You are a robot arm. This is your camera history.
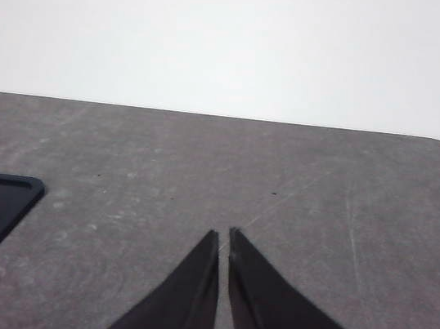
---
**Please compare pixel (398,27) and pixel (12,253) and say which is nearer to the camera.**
pixel (12,253)

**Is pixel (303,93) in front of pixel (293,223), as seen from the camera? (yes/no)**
no

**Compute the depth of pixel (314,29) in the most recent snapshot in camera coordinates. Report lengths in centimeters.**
65.0 cm

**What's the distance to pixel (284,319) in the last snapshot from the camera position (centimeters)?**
7.4 cm

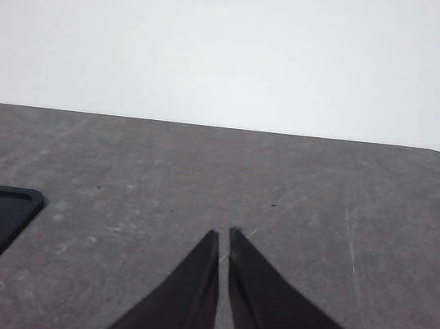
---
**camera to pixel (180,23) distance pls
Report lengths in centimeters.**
65.6 cm

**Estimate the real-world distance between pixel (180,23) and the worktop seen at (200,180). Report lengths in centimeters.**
30.8 cm

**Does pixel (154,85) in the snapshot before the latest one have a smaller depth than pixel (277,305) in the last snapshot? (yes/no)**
no

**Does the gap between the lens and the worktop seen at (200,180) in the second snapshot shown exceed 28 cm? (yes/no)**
yes

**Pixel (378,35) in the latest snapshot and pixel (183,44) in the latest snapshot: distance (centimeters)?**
34.9 cm

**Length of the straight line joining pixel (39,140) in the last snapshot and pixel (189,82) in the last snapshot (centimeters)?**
28.0 cm

